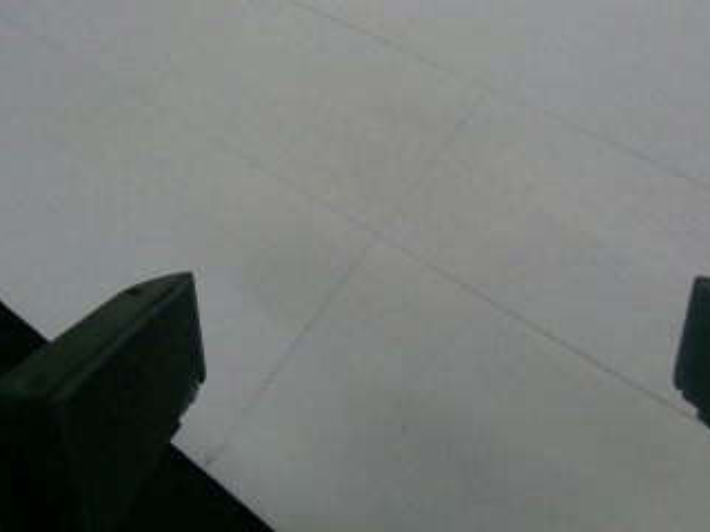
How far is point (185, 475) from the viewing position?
17.5cm

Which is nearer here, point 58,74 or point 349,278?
point 349,278

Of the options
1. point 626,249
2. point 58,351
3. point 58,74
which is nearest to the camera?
point 58,351

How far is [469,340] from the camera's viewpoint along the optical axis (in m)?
0.180

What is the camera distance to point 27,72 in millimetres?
264

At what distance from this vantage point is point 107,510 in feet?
0.223

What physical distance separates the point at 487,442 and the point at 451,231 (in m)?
0.083

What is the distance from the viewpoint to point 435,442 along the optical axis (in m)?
0.168

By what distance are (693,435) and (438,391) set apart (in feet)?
0.291

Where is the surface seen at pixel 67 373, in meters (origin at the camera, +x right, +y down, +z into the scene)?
(-0.036, 0.014, 0.064)

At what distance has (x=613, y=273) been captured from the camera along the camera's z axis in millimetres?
182

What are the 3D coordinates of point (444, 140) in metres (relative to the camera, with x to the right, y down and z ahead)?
(0.041, -0.057, 0.216)

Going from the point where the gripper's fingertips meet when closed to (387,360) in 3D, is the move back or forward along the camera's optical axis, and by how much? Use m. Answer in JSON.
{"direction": "forward", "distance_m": 0.070}

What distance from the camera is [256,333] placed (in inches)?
7.58

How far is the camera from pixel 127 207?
0.733ft

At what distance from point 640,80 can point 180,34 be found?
0.766 ft

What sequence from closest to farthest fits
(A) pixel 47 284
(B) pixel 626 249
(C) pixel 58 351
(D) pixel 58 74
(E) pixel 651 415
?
(C) pixel 58 351 < (E) pixel 651 415 < (B) pixel 626 249 < (A) pixel 47 284 < (D) pixel 58 74

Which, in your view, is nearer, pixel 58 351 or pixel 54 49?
pixel 58 351

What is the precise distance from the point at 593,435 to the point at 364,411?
8.1 centimetres

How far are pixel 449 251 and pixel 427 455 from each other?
7.9 cm

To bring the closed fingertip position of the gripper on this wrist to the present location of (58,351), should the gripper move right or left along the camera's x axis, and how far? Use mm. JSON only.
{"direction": "left", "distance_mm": 58}

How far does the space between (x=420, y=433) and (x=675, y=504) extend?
8.7 centimetres

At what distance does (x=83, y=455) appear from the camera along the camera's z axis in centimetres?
6.4

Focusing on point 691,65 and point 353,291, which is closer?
point 353,291

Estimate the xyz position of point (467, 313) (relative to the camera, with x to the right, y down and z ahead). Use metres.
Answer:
(0.044, 0.018, 0.184)

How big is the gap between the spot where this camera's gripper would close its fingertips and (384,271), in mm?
84

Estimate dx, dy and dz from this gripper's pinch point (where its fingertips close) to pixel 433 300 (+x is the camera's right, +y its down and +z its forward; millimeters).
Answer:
(14, 7, 77)
